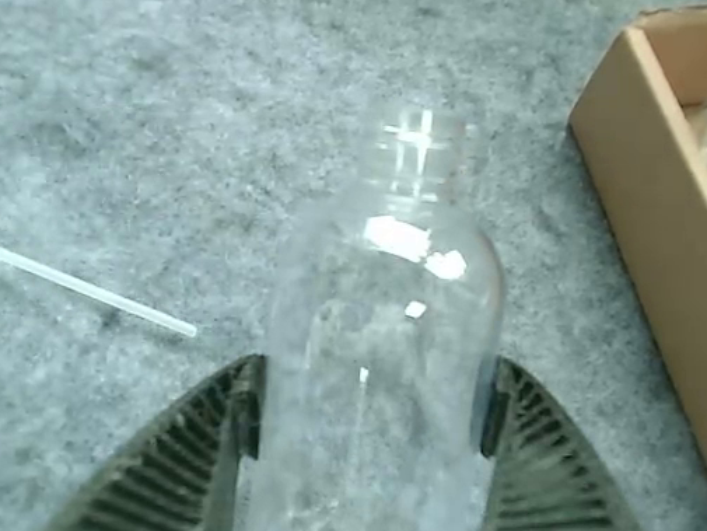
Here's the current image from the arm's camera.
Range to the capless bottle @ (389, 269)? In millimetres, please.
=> 125 millimetres, roughly.
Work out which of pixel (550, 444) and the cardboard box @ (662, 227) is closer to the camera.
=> Closer: pixel (550, 444)
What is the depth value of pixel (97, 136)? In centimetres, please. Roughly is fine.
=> 19 centimetres from the camera.
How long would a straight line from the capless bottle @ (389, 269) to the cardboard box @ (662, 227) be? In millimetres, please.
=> That's roughly 83 millimetres.
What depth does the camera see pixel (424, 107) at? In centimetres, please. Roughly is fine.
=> Estimated at 20 centimetres.
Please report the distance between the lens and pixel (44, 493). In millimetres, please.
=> It's 148 millimetres away.
